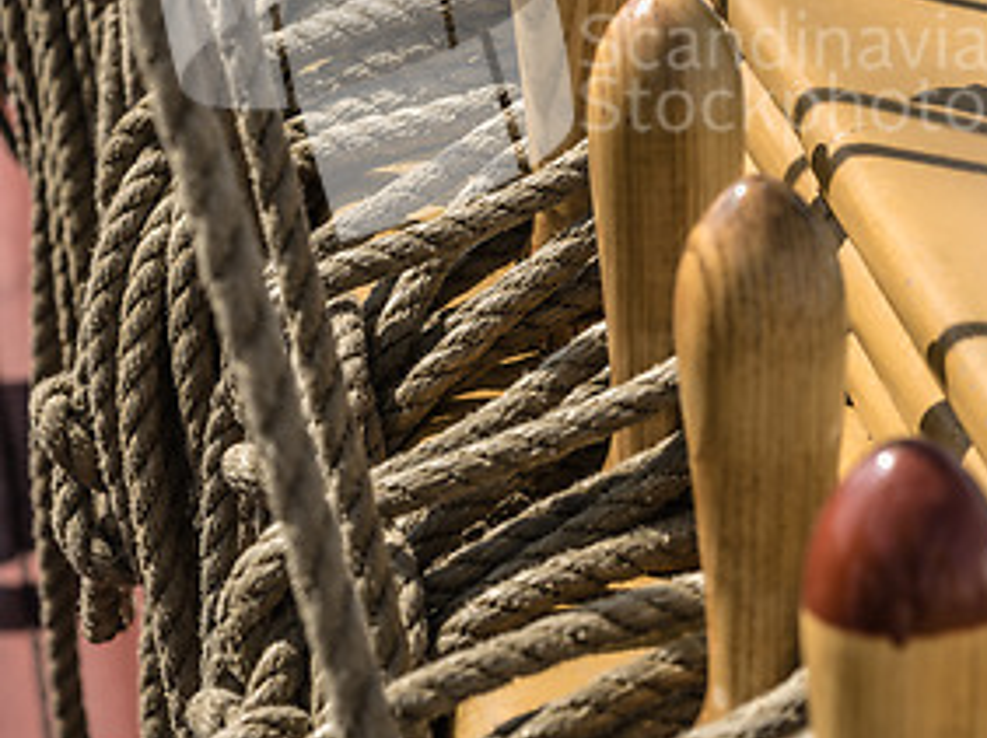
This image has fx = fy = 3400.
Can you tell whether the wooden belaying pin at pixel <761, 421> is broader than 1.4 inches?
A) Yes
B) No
A) Yes

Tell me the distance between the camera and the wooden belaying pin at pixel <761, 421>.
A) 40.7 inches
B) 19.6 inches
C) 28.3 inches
A) 40.7 inches

